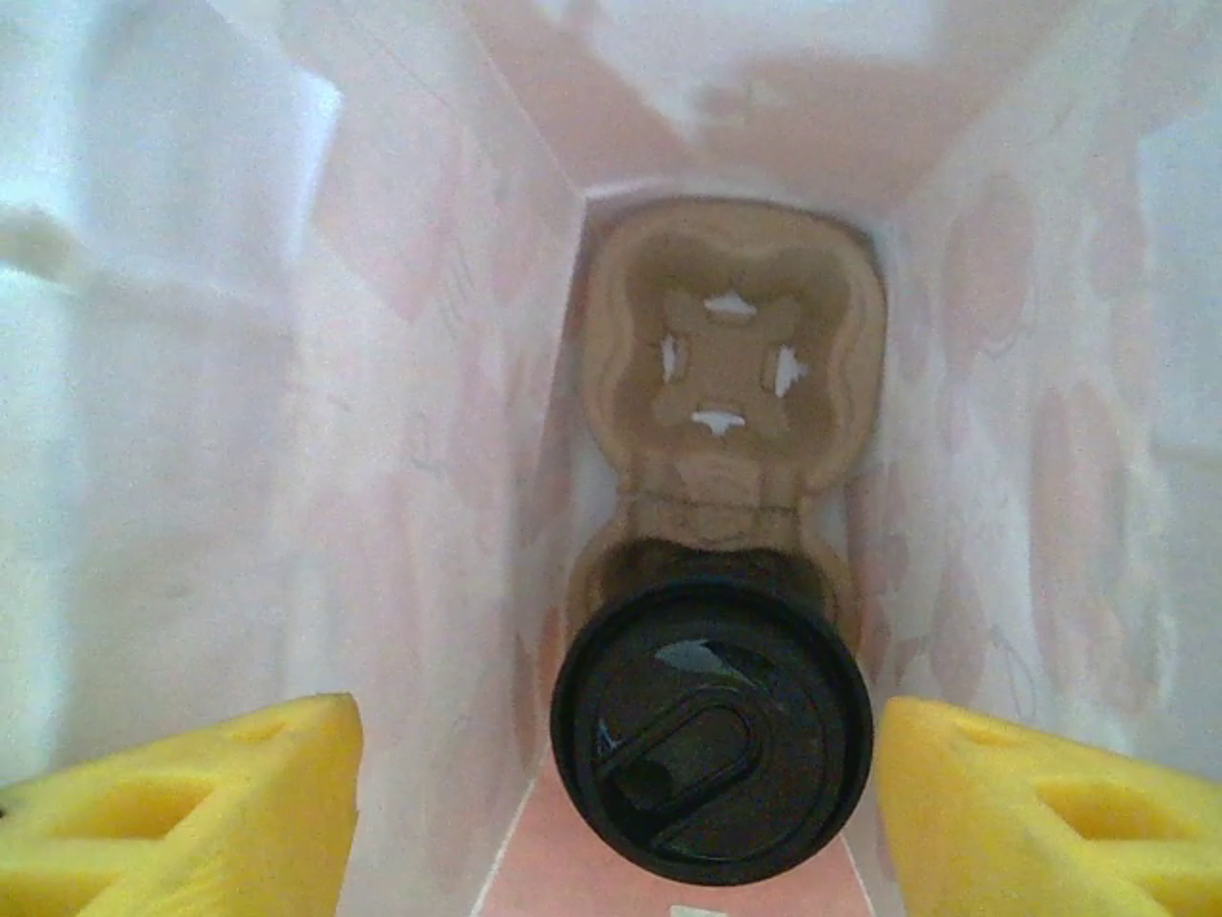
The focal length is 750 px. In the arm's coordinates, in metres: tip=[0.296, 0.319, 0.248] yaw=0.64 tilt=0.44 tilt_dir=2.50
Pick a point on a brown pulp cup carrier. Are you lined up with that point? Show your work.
Brown pulp cup carrier: at (736, 316)
Going straight down, the gripper lands at: (677, 565)
Offset right in the image ≈ 0.019 m
Offset up in the image ≈ 0.083 m
Image right, in the arm's axes = (cos(yaw), sin(yaw)) = (cos(0.64), sin(0.64)) = (0.802, 0.597)
Image up, in the arm's axes = (-sin(yaw), cos(yaw)) = (-0.597, 0.802)
Move = offset right · image right + offset up · image up = 0.019 · (0.802, 0.597) + 0.083 · (-0.597, 0.802) = (-0.034, 0.078) m
New position = tip + move = (0.296, 0.319) + (-0.034, 0.078) = (0.262, 0.397) m
Length of the move = √((-0.034)² + 0.078²) = 0.085 m
Lined up (within 0.02 m)? 0.085 ≥ 0.02, so no
